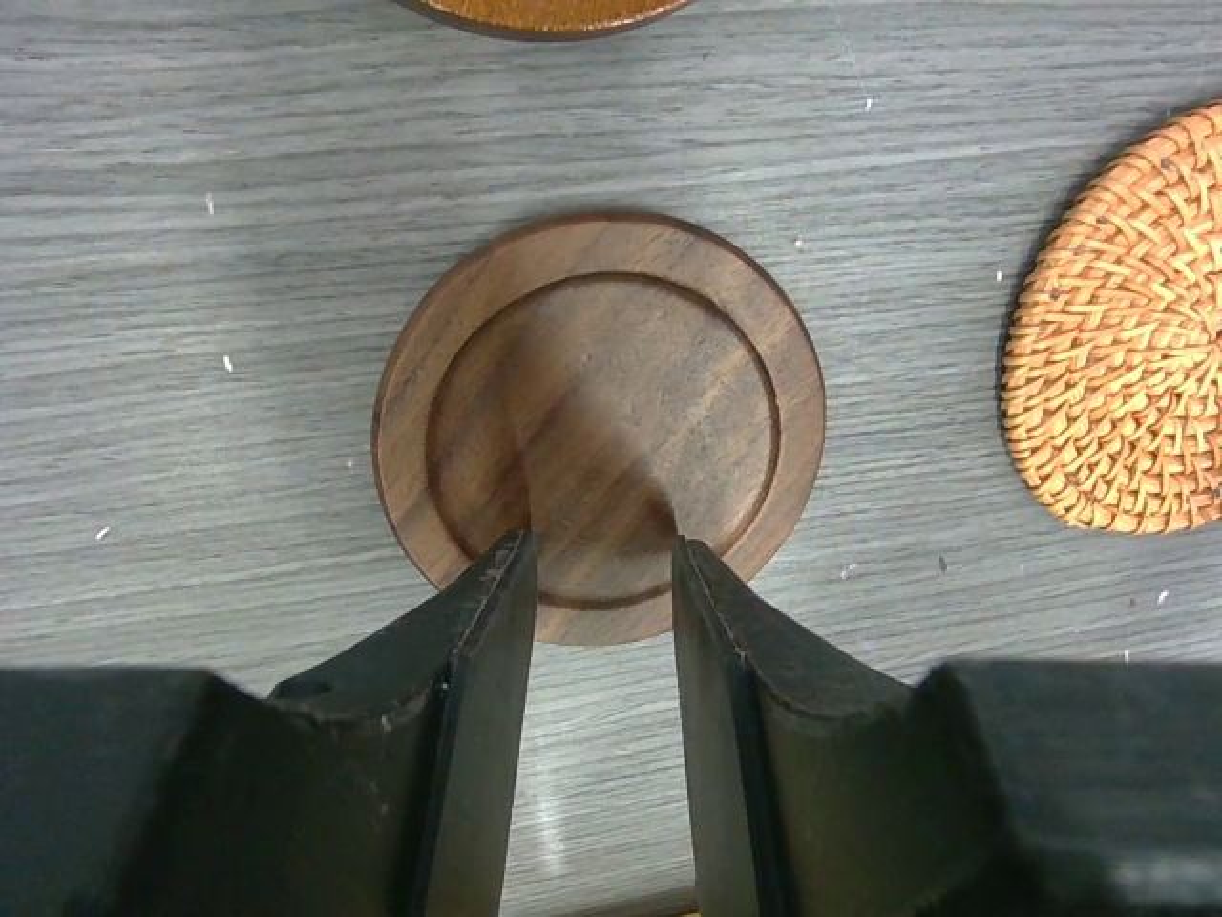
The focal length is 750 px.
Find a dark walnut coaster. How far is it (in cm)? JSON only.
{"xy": [600, 426], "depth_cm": 14.4}
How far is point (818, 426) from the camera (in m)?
0.151
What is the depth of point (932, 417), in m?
0.164
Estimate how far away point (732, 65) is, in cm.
13.0
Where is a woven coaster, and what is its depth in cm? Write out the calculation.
Position in the image: (1127, 344)
Edge pixels: (1110, 161), (1110, 532)
Apparent size = 532 - 161 = 371 px
Actual size ≈ 8.4 cm
Depth = focal length · actual size / apparent size = 750 · 8.4 / 371 = 17.0 cm
